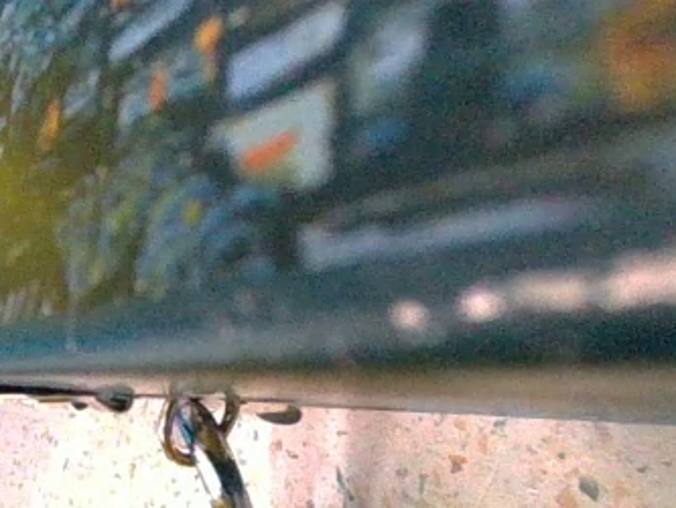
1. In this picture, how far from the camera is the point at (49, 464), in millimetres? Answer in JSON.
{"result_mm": 240}
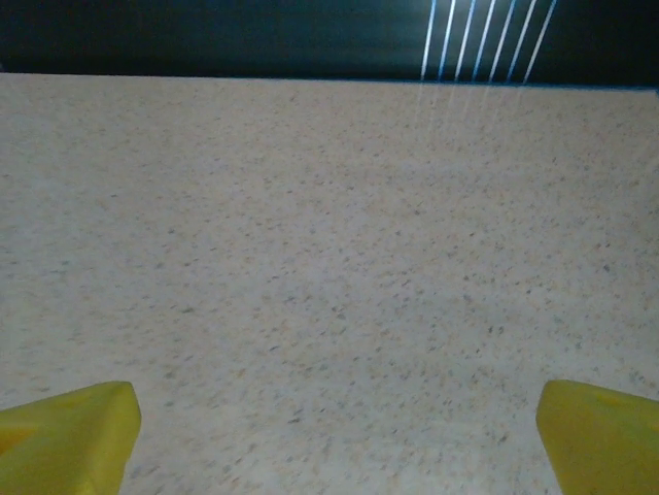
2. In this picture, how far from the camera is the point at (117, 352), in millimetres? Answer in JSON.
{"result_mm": 251}
